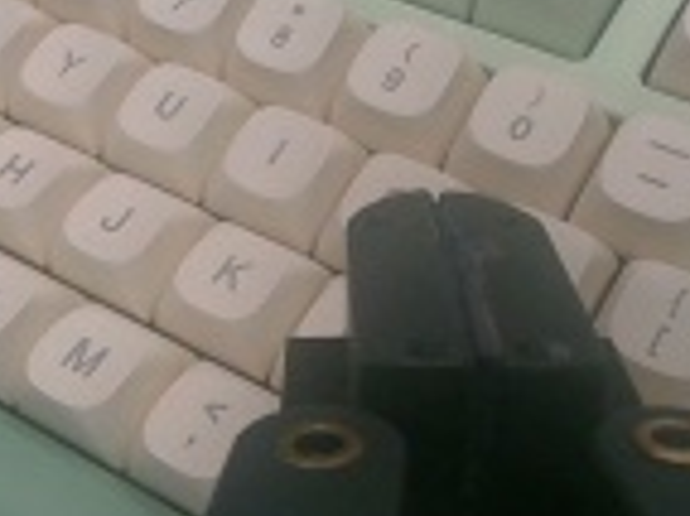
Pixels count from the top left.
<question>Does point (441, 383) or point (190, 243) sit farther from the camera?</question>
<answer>Point (190, 243).</answer>
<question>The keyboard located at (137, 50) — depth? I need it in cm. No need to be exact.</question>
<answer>The depth is 16 cm.</answer>
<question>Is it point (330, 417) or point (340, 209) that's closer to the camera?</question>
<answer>Point (330, 417) is closer to the camera.</answer>
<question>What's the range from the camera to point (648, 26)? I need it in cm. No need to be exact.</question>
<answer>15 cm.</answer>
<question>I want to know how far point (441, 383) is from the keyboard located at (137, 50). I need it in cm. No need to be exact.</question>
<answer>Estimated: 11 cm.</answer>
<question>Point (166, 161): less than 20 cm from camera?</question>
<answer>Yes</answer>
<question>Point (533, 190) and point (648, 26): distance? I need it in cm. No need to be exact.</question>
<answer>About 4 cm apart.</answer>
